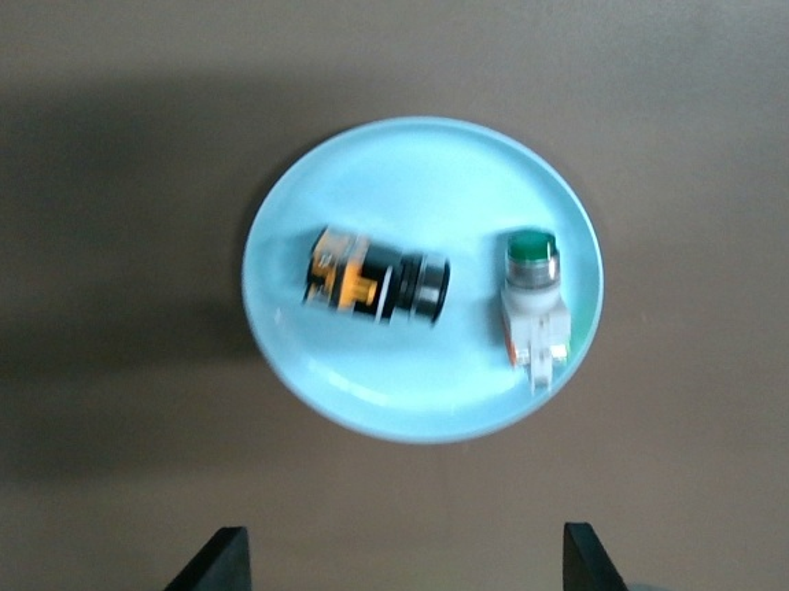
Prompt: How wide should I open the fingers to get around the blue plate? Measure in cm.
Response: 18.3 cm

Prompt: What's the depth of the blue plate in this frame? Measure in cm.
Response: 25.8 cm

